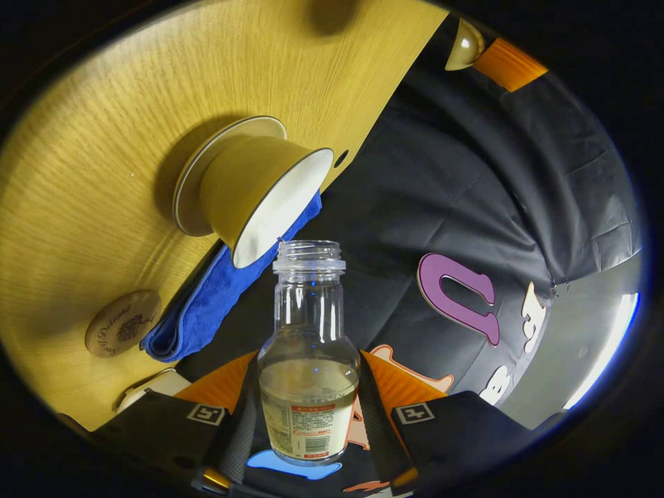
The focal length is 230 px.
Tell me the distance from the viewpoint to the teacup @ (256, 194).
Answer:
Maybe 4 inches.
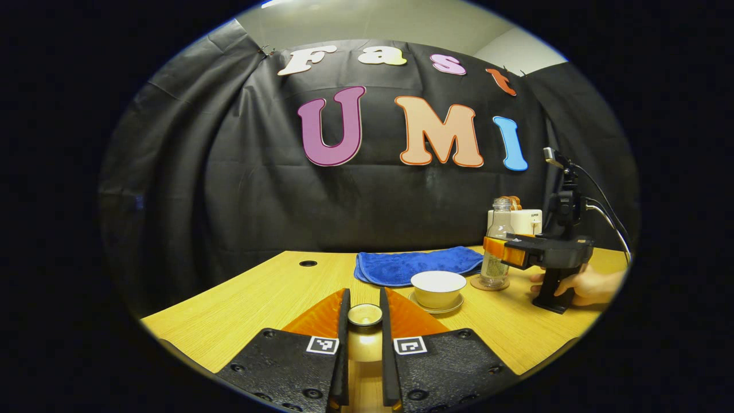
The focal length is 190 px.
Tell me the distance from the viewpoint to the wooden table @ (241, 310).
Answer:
Maybe 8 inches.
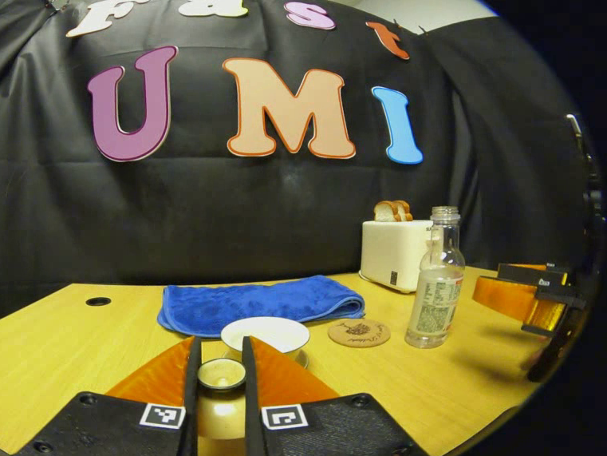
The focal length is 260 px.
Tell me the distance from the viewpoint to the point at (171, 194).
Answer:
Maybe 20 inches.
